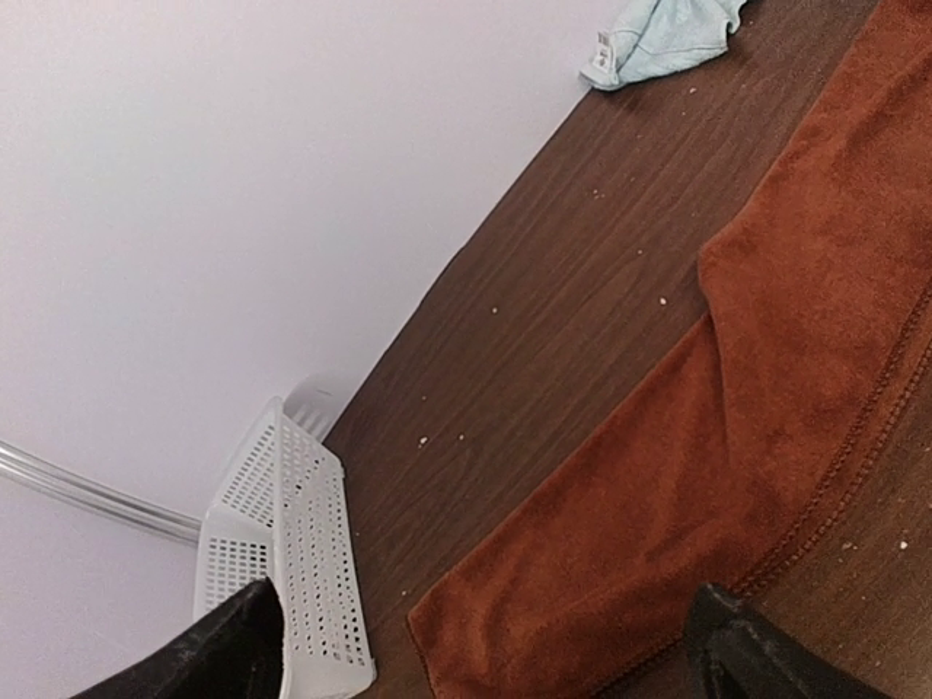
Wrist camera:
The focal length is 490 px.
If the white perforated basket at (x=277, y=523) were knocked straight sideways toward the closer of the photo's left and right edges, which edge would it head for, left or right?
=> Left
If the image were rotated 180 degrees, which side would the white perforated basket at (x=277, y=523) be on, left or right?
=> Right
